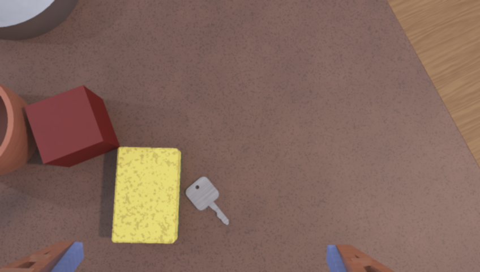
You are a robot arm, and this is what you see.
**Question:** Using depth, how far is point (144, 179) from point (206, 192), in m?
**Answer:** Approximately 0.066 meters.

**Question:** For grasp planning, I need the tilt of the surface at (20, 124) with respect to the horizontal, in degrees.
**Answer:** Approximately 88°.

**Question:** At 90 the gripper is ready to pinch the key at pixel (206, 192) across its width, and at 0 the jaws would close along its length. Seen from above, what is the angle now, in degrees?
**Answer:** Approximately 49°.

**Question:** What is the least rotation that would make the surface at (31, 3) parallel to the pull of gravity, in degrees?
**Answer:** Approximately 90°.

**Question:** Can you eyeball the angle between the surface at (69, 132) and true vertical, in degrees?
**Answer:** Approximately 90°.

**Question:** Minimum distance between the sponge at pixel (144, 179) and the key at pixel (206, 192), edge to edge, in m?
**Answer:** Approximately 0.006 meters.

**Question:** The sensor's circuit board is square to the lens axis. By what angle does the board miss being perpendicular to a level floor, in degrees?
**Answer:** Approximately 82°.

